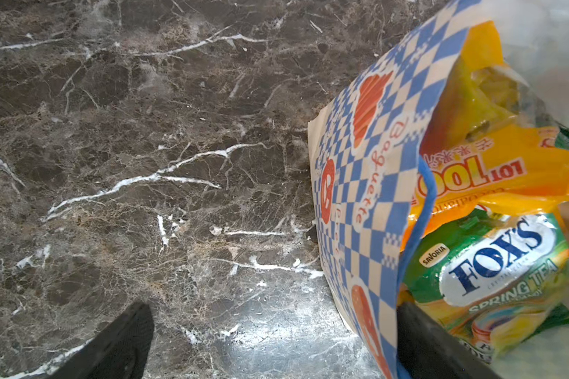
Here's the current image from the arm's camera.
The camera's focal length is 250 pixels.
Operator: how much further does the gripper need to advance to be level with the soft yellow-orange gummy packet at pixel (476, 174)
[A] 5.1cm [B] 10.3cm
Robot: [B] 10.3cm
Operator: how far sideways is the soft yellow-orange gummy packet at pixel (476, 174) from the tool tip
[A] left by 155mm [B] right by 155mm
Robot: [B] right by 155mm
